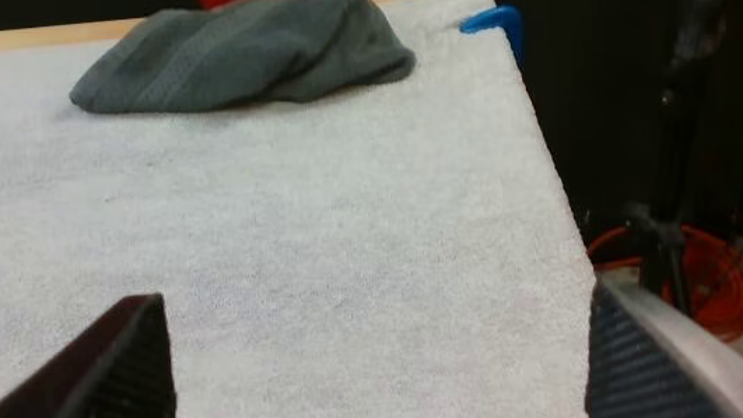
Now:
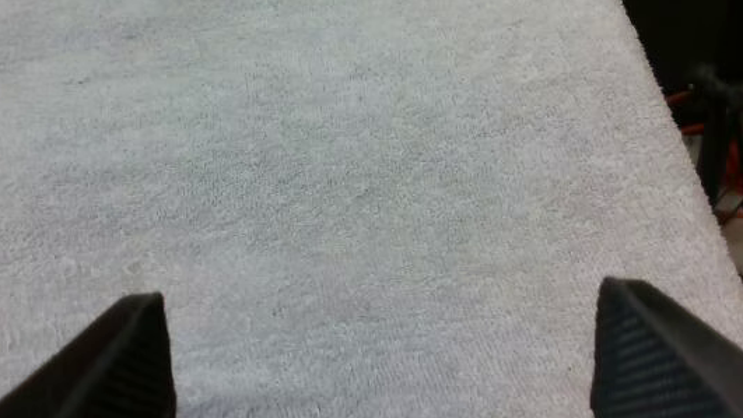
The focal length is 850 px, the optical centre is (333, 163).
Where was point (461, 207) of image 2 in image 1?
[417, 318]
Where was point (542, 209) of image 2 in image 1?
[481, 322]
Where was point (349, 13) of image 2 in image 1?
[332, 154]
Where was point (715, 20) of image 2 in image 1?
[650, 165]
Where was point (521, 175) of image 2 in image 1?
[466, 295]
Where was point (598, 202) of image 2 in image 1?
[525, 319]
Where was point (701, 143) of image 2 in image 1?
[639, 274]
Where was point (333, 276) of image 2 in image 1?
[313, 370]
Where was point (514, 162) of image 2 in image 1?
[461, 284]
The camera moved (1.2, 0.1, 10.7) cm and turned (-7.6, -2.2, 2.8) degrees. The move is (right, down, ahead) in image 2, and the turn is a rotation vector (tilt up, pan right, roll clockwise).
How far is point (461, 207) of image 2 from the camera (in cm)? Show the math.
In image 1: (417, 318)
Lens distortion: small
With the camera's turn undone = (417, 318) rotated by (7.6, 2.2, -2.8) degrees = (453, 199)
Disparity in x = 453 - 461 = -8 px, too small to triangulate
Depth by eye ≈ 40.9 cm
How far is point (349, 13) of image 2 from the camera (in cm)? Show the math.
In image 1: (332, 154)
Lens distortion: small
With the camera's turn undone = (332, 154) rotated by (7.6, 2.2, -2.8) degrees = (362, 40)
Disparity in y = 40 - 13 = 27 px
Pixels from centre = 40 - 163 = -123 px
Depth = (focal length · move down - pixels from centre · move ahead) / disparity = (850 · 0.1 - (-123) · 10.7) / 27 = (85 - (-1316.1)) / 27 = 1401.1 / 27 = 51.9 cm
